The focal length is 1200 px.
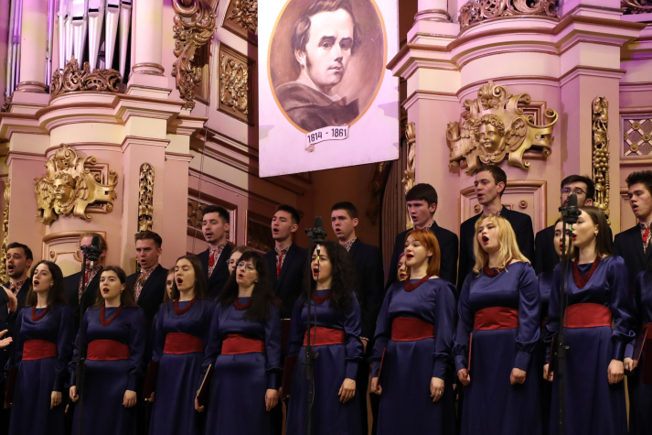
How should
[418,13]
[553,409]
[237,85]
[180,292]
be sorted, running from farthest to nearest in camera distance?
[237,85] → [418,13] → [180,292] → [553,409]

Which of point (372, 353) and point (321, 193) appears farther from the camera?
point (321, 193)

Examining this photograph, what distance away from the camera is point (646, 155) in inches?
245

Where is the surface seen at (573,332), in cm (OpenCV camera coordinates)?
(96, 45, 471)

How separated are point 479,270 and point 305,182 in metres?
4.24

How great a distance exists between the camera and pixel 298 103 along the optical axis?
7395 mm

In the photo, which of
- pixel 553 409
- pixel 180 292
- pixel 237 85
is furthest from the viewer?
pixel 237 85

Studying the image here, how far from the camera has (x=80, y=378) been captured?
531 centimetres

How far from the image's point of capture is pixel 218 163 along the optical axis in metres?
8.15

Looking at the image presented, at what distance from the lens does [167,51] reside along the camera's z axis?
25.6 feet

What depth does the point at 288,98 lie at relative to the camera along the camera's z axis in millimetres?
7461

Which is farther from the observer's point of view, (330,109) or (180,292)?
(330,109)

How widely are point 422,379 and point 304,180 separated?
4.31 m

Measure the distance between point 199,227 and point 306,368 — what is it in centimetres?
315

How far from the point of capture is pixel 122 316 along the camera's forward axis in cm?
573

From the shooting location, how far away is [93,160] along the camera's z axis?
7340mm

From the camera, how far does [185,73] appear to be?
25.8ft

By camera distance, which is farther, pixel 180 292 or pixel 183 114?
pixel 183 114

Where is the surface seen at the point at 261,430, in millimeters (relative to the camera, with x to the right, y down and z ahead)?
(-285, 936, 5255)

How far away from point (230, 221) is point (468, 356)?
3.66 metres

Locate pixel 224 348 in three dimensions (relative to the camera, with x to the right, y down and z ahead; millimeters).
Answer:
(-456, 588, 5386)

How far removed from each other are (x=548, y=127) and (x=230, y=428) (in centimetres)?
224

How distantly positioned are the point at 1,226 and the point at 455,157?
3.34 metres
